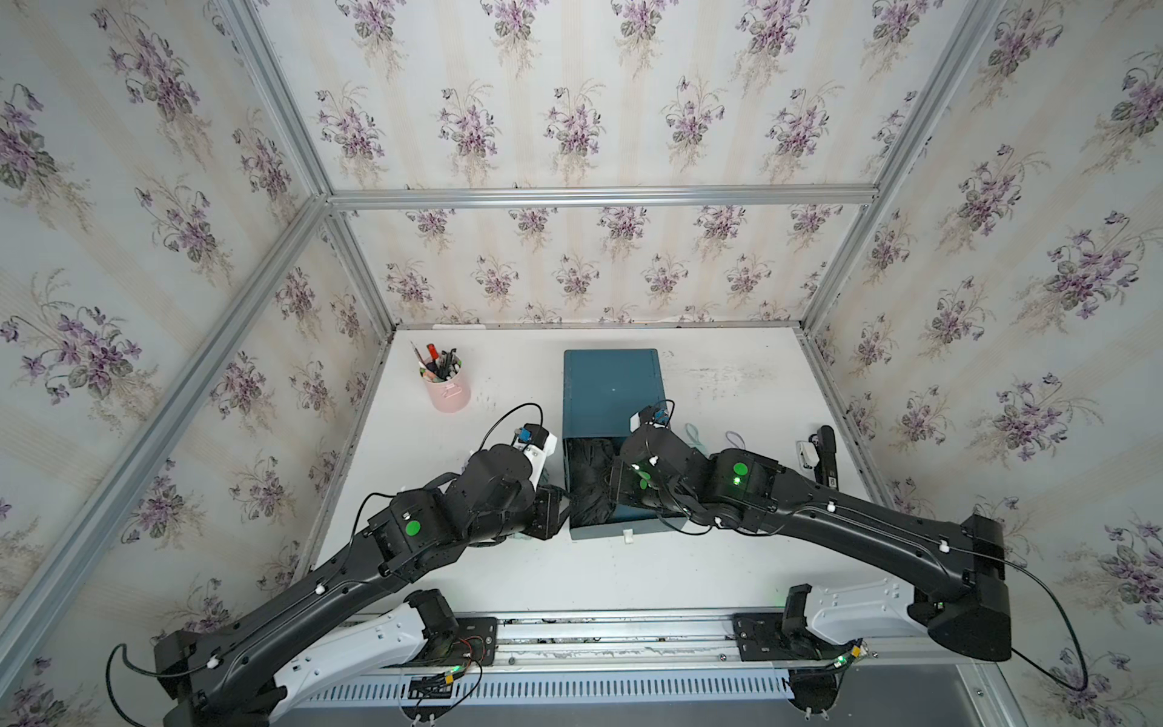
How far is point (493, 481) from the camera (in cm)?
48.7
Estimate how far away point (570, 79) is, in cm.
82.4
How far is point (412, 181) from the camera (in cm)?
95.5
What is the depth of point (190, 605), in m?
0.646
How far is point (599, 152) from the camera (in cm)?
92.5
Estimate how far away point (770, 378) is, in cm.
111.9
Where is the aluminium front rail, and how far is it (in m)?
(520, 643), 0.762 m
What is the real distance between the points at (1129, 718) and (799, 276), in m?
0.921
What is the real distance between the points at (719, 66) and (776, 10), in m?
0.113
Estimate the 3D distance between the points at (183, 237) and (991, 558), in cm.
104.2
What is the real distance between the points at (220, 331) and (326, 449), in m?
0.395
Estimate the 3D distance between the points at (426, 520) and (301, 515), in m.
0.602
